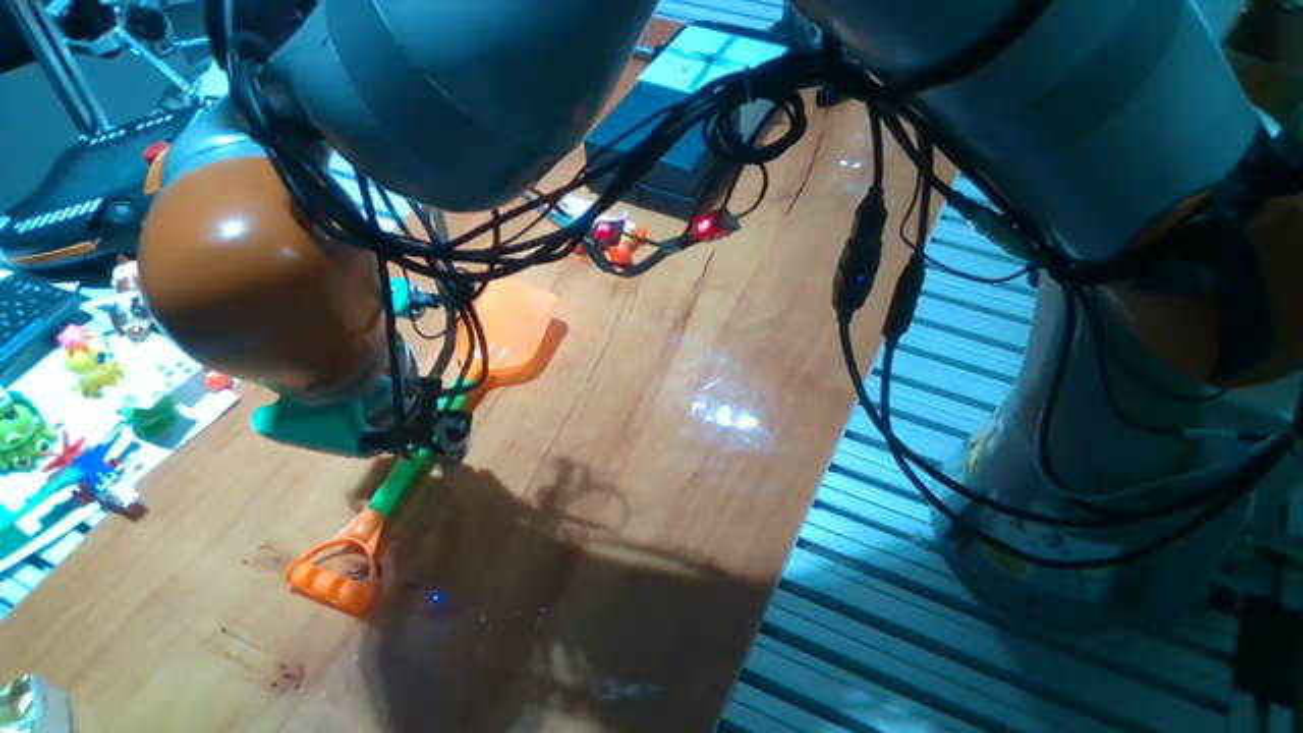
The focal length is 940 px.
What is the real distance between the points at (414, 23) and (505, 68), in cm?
4.3
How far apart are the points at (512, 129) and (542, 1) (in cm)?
5.8
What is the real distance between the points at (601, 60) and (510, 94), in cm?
5.0
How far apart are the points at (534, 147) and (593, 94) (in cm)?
3.8
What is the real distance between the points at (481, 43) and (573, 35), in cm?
4.2
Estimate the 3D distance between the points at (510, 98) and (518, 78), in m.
0.010
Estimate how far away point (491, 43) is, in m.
0.406
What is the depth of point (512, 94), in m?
0.419
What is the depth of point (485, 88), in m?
0.415
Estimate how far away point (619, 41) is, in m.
0.446
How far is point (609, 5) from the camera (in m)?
0.431
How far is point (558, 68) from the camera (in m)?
0.422
